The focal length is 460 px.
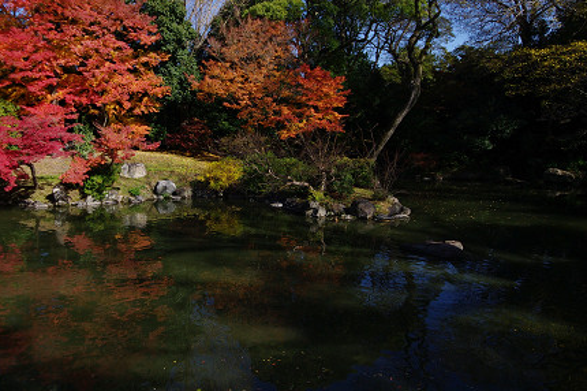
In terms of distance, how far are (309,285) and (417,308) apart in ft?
5.22

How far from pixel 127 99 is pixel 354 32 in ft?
50.4

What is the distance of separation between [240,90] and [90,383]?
1440 cm

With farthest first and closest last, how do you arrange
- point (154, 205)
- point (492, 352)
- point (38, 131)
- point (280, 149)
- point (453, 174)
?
point (453, 174) → point (280, 149) → point (154, 205) → point (38, 131) → point (492, 352)

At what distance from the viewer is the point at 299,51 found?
21572mm

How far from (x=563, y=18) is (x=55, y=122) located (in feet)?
55.4

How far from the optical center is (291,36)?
1964cm

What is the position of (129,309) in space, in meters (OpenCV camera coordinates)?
(-2.26, 1.56, 6.01)

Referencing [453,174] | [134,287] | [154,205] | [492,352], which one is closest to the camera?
[492,352]

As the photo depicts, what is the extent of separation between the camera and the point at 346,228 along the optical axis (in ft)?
39.8

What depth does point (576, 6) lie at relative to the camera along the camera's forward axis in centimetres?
1211

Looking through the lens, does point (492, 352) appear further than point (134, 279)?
No

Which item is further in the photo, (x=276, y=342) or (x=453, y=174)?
(x=453, y=174)

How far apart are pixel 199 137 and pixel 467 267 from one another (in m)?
14.0

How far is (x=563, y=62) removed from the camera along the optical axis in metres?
18.4

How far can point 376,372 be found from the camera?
16.6 feet

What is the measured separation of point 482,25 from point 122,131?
55.1 feet

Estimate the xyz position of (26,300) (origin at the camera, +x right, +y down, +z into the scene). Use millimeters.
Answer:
(-3794, 1492, 6002)

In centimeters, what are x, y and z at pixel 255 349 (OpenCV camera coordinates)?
(-46, 175, 532)

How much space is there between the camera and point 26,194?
13.2 m

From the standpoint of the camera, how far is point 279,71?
17.9 meters

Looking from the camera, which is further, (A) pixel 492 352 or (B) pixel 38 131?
(B) pixel 38 131
